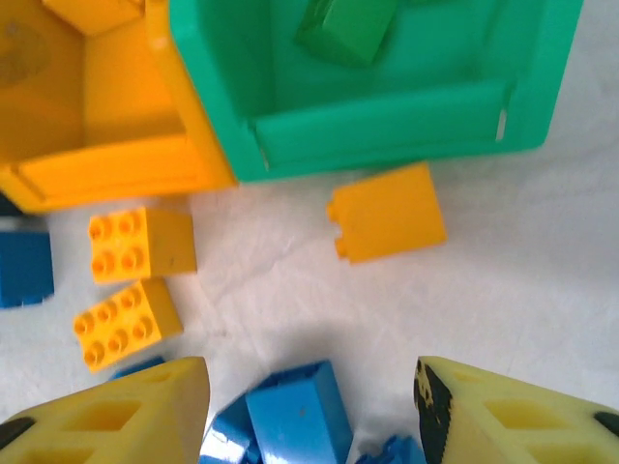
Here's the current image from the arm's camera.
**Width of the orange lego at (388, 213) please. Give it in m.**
Approximately 0.038 metres.

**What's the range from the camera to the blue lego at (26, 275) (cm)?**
Approximately 21.5 centimetres.

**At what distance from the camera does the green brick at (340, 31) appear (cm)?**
It's about 16.1 centimetres away.

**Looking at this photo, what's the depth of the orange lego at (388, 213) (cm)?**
The camera is 14.8 centimetres from the orange lego at (388, 213).

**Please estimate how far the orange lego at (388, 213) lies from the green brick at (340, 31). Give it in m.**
I get 0.081 metres.

